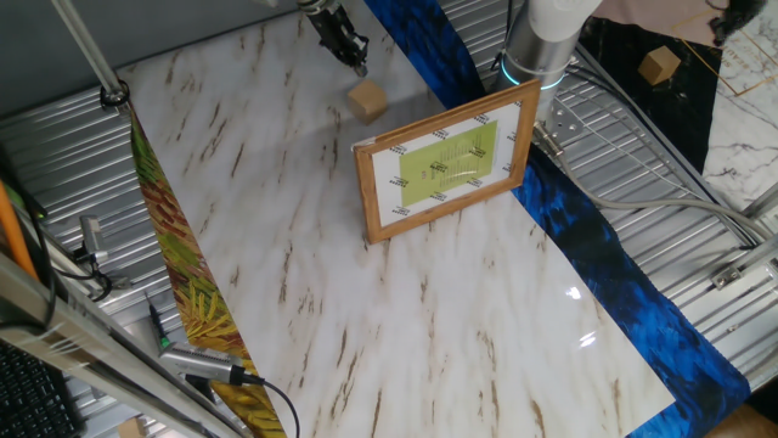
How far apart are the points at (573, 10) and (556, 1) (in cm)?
3.4
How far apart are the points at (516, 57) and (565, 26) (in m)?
0.121
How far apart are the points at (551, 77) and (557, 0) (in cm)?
18.6
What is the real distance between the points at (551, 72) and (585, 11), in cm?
14.9
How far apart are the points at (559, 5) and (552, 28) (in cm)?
5.1
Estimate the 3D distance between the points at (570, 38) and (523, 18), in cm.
8.8
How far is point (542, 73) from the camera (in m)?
1.038
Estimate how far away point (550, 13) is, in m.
0.914
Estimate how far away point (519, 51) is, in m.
1.021
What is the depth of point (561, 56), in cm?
100.6
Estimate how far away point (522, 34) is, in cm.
99.2
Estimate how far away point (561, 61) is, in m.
1.020
